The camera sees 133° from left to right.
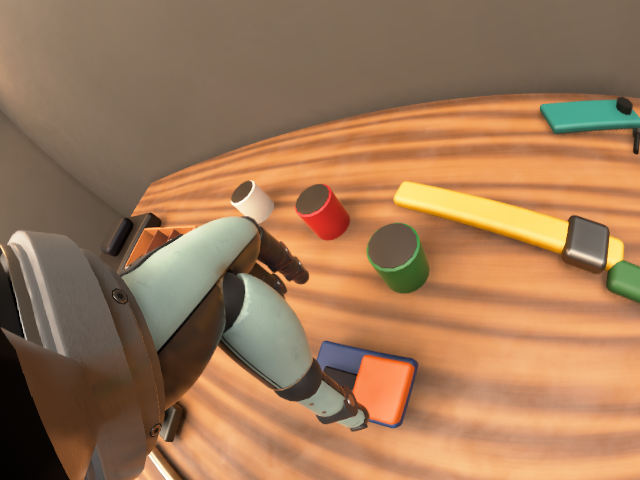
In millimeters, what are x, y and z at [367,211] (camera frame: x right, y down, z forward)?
(60, -36, 345)

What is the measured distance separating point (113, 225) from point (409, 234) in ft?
2.729

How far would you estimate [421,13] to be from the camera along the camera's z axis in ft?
0.893

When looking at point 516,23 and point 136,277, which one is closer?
point 136,277

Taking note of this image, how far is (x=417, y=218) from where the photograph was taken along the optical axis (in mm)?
302

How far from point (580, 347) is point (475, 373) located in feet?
0.331

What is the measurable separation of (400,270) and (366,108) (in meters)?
0.357

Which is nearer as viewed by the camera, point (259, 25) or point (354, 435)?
point (354, 435)

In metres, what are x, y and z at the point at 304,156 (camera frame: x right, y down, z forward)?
(-0.028, -0.153, 0.489)

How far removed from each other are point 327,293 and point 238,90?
45.4 centimetres

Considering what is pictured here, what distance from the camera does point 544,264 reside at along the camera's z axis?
200 mm

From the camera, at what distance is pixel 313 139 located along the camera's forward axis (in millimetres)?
507

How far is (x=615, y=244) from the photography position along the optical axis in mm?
148

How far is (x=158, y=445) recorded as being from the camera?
29.8 cm

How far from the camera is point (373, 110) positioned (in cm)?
46.0

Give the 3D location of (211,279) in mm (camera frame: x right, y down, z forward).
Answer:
(-32, 12, 77)

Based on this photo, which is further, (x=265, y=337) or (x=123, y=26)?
(x=123, y=26)

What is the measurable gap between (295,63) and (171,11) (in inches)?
10.81

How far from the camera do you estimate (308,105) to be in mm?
494

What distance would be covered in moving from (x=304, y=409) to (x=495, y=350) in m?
0.192

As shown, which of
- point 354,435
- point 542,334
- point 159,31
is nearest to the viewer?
point 542,334

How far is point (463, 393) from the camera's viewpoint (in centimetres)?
18.5

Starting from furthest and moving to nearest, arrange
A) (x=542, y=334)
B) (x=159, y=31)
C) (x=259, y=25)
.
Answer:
(x=159, y=31)
(x=259, y=25)
(x=542, y=334)
